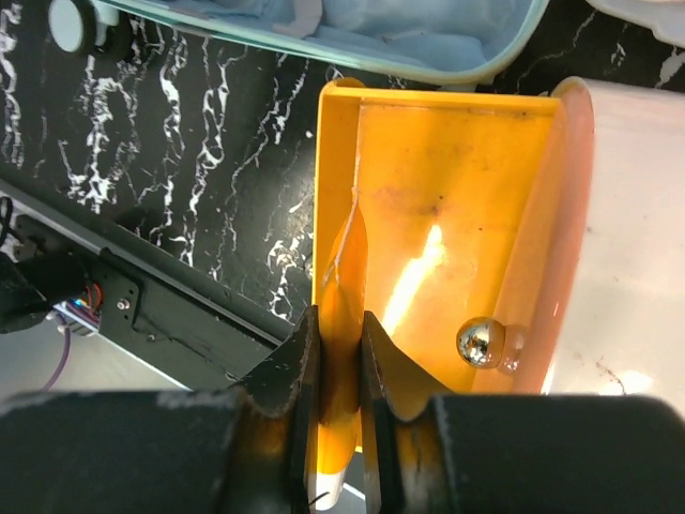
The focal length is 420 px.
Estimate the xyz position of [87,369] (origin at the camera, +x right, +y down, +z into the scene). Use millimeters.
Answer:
(-375, 157, 600)

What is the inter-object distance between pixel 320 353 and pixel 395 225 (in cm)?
19.1

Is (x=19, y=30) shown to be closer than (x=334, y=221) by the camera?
No

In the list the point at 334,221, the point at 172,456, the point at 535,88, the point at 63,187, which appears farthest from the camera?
the point at 63,187

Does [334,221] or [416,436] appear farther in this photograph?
[334,221]

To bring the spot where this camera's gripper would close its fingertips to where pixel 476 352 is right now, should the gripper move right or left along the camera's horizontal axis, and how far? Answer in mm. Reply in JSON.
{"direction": "right", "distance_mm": 58}

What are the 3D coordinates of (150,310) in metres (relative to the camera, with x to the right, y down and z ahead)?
(-0.246, 0.060, 0.522)

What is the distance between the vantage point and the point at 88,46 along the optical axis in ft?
1.278

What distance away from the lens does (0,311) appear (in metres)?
0.406

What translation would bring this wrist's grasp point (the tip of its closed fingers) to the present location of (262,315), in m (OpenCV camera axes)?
(-0.094, 0.042, 0.327)

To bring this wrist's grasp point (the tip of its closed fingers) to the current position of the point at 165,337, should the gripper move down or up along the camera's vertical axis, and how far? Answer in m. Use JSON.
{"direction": "down", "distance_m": 0.077}

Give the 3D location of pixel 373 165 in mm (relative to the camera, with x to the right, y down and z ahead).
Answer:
(18, -65, 282)

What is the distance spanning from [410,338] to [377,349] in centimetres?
22.1

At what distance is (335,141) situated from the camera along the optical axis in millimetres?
230

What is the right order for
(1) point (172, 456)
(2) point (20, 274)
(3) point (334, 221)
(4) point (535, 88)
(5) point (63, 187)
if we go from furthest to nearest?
(5) point (63, 187) → (2) point (20, 274) → (4) point (535, 88) → (3) point (334, 221) → (1) point (172, 456)

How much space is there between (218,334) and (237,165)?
0.670ft

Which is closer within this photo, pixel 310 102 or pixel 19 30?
pixel 310 102

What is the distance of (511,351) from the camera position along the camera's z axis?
171 mm

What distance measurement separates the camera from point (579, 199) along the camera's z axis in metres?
0.135

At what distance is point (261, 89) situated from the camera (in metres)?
0.395

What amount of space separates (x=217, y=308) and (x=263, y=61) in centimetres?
27.5

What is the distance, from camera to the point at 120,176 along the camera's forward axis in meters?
0.477

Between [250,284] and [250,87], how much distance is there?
204 mm

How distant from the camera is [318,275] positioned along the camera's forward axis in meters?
0.245

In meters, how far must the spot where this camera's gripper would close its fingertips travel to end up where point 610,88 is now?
0.144

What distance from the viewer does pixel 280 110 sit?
0.396 meters

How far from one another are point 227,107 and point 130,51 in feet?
0.403
